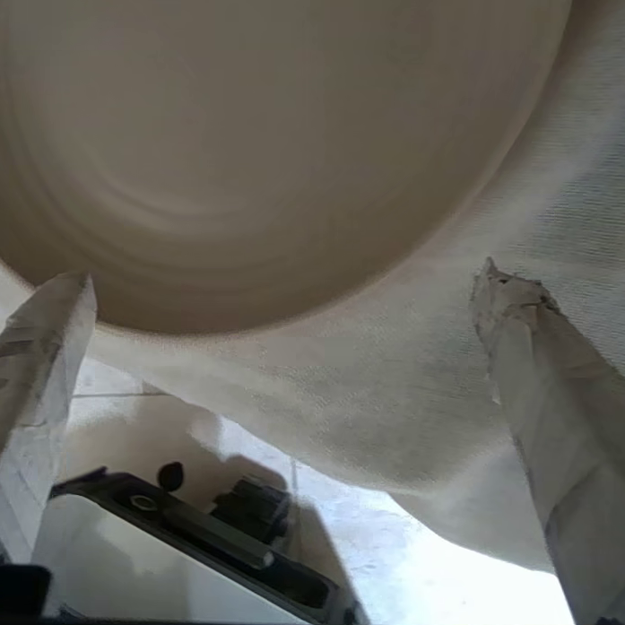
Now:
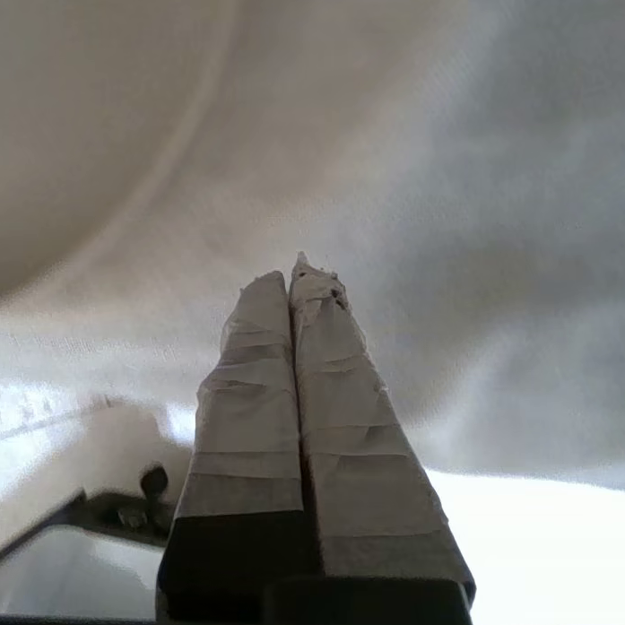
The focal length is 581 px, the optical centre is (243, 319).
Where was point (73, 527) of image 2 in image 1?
[87, 497]
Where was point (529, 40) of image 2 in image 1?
[592, 194]
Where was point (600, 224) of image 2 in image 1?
[618, 361]
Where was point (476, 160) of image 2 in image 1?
[524, 279]
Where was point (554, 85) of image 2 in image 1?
[605, 235]
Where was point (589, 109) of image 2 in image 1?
out of view
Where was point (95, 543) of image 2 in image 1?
[102, 518]
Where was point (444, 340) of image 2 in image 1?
[461, 423]
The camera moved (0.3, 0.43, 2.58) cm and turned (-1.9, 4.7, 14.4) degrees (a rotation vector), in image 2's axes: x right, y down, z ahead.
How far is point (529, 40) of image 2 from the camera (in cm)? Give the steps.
Match in image 1: (592, 194)
Lens distortion: small
With the camera's turn undone = (592, 194) rotated by (1.9, -4.7, -14.4) degrees = (491, 105)
Parallax in y = 105 - 40 = 65 px
Pixels from centre = 105 - 319 = -214 px
Depth = (focal length × move down - pixels from centre × move ahead) / parallax = (581 × 0.43 - (-214) × 2.58) / 65 = (249.83 - (-552.12)) / 65 = 801.95 / 65 = 12.3 cm
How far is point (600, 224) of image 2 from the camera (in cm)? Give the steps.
Match in image 1: (618, 361)
Lens distortion: small
With the camera's turn undone = (618, 361) rotated by (1.9, -4.7, -14.4) degrees = (551, 256)
Parallax in x = 551 - 600 = -49 px
Pixels from centre = 551 - 243 = 308 px
Depth = (focal length × move right - pixels from centre × move ahead) / parallax = (581 × 0.3 - 308 × 2.58) / (-49) = (174.3 - 794.64) / (-49) = -620.34 / (-49) = 12.7 cm
